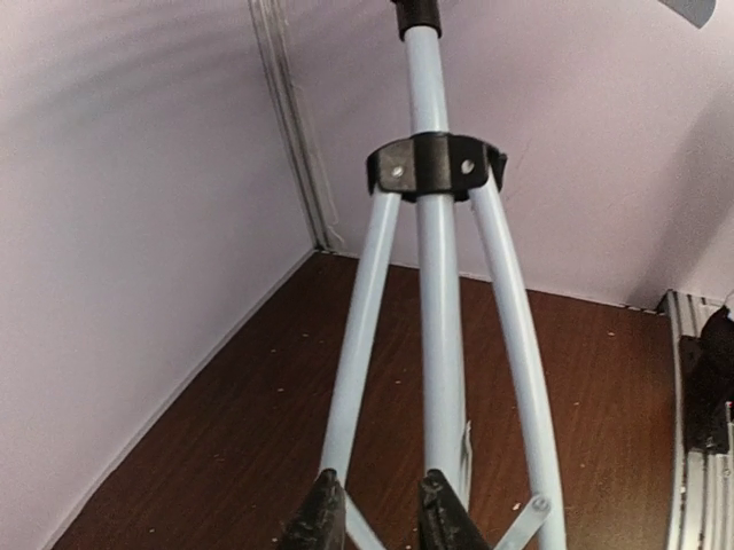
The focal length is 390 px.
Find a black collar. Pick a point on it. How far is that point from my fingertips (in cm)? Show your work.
Where the fingertips would meet: at (380, 486), depth: about 9.3 cm
Black collar: at (437, 166), depth: about 16.3 cm
Ahead = object depth - fingertip depth = 16.3 - 9.3 = 7.0 cm
Right of the fingertips: about 2.6 cm
Down from the fingertips: about -10.6 cm
Straight-line distance = sqrt(ahead^2 + right^2 + down^2) = sqrt(7.0^2 + 2.6^2 + (-10.6)^2) = 13.0 cm
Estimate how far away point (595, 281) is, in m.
0.621
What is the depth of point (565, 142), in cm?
50.6
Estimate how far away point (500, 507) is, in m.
0.362
